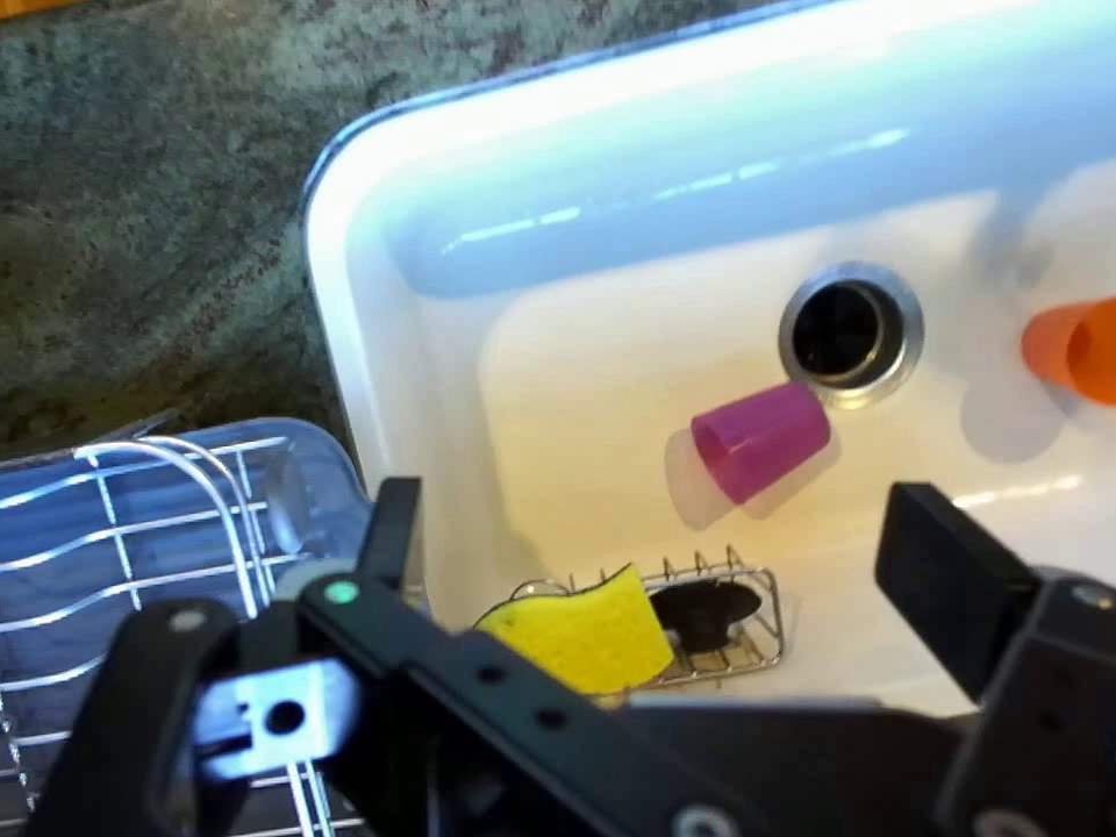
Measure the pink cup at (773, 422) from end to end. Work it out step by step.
Physical size ≈ 9.4 cm
Endpoints: (707, 468), (814, 395)
Size in pixels = √((814 − 707)² + (468 − 395)²) = 130 px
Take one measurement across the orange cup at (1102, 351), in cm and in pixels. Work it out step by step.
Physical size ≈ 7.3 cm
Endpoints: (1094, 300), (1112, 404)
Size in pixels = √((1112 − 1094)² + (404 − 300)²) = 106 px
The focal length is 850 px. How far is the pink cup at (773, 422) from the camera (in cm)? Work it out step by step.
Distance from the camera = focal length × physical size ÷ size in pixels = 850 × 9.4 ÷ 130 = 61.5 cm
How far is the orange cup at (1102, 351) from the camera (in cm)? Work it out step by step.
Distance from the camera = focal length × physical size ÷ size in pixels = 850 × 7.3 ÷ 106 = 58.5 cm
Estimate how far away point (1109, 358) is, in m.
0.590
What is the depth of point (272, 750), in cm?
11.3
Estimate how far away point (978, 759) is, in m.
0.077
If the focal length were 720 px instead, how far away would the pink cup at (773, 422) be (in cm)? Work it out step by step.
Distance from the camera = focal length × physical size ÷ size in pixels = 720 × 9.4 ÷ 130 = 52.1 cm
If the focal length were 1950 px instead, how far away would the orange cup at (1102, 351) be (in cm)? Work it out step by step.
Distance from the camera = focal length × physical size ÷ size in pixels = 1950 × 7.3 ÷ 106 = 134.3 cm
